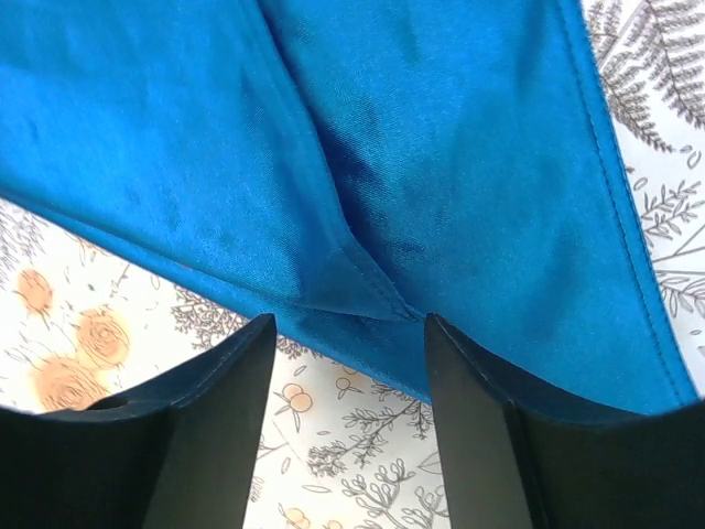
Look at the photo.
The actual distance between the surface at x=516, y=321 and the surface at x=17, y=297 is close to nine inches.
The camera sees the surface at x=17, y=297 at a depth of eight inches.
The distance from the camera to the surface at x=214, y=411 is three inches.
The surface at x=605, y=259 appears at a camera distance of six inches.
